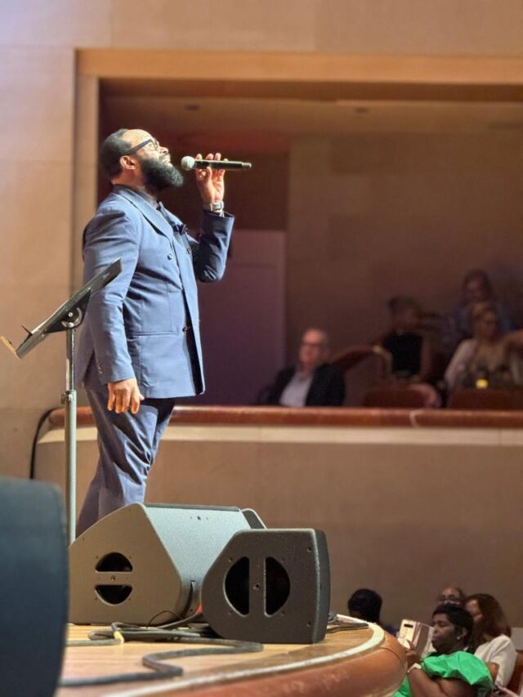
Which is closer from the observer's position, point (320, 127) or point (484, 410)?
point (484, 410)

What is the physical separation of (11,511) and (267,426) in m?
8.28

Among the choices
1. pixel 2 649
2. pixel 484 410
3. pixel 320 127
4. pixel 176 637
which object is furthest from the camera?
pixel 320 127

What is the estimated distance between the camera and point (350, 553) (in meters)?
11.6

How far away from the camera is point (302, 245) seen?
20089mm

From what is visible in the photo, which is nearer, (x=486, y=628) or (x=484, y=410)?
(x=486, y=628)

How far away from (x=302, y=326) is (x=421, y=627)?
1118 cm

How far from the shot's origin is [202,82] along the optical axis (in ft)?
44.6

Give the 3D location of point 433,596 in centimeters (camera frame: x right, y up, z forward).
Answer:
(77, -111, 1151)

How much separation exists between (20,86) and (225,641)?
7768mm

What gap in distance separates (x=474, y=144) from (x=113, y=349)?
1286 centimetres

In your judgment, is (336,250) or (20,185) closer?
(20,185)

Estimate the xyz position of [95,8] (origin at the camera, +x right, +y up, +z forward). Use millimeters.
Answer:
(-832, 1701, 12842)

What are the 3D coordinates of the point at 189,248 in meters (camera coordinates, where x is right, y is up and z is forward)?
(-0.22, 0.31, 7.87)

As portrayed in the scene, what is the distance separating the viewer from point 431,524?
38.0ft

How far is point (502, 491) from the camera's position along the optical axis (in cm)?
1161

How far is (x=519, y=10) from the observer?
12959 millimetres

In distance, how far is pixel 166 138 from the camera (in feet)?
57.7

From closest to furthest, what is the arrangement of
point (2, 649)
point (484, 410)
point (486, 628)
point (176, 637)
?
point (2, 649)
point (176, 637)
point (486, 628)
point (484, 410)

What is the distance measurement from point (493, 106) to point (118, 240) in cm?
884

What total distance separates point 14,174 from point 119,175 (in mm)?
5097

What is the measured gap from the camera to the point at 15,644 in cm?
353

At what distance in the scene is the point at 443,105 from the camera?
53.1 feet
